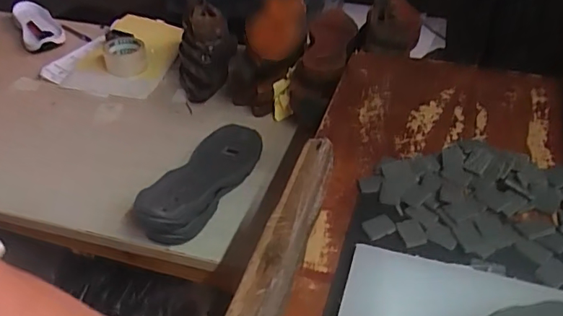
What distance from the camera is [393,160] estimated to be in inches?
24.17

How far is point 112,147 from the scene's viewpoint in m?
0.948

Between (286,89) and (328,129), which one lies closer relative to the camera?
(328,129)

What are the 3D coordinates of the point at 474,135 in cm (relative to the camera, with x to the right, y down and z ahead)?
(25.0, -2.9, 65.9)

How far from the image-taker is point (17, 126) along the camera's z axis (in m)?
1.033

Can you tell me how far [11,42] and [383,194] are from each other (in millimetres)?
1166

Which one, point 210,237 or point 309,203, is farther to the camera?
point 210,237

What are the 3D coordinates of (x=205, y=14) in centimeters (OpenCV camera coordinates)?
(-15.9, -29.9, 106.0)

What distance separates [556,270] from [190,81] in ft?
2.618

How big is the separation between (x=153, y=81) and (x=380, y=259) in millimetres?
817

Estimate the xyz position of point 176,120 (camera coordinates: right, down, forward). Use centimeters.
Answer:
(-21.4, -7.6, 103.7)

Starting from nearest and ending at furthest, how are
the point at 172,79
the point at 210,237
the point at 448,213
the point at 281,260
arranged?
the point at 281,260, the point at 448,213, the point at 210,237, the point at 172,79

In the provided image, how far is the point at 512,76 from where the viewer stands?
0.747 meters

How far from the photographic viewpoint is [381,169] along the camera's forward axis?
1.976 ft

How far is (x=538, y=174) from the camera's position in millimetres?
580

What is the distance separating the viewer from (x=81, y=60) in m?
1.223

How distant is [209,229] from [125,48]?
0.600m

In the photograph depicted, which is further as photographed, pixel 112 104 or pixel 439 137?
pixel 112 104

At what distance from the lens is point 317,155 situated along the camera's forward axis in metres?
0.600

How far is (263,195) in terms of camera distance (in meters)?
0.885

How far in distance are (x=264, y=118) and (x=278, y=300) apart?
617 millimetres

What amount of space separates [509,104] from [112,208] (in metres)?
0.620

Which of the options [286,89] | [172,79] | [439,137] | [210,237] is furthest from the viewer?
[172,79]
